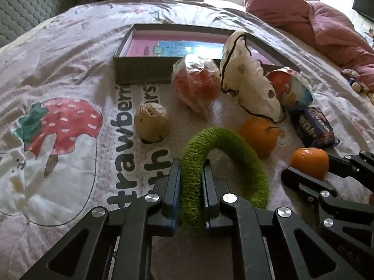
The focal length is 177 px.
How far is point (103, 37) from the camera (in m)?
0.334
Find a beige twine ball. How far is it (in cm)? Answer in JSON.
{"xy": [151, 121], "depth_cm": 14.3}
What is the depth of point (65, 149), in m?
0.123
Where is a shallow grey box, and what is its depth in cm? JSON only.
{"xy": [141, 68], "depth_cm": 21.1}
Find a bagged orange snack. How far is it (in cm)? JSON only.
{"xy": [196, 83], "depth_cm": 15.4}
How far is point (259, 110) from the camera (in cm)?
15.6
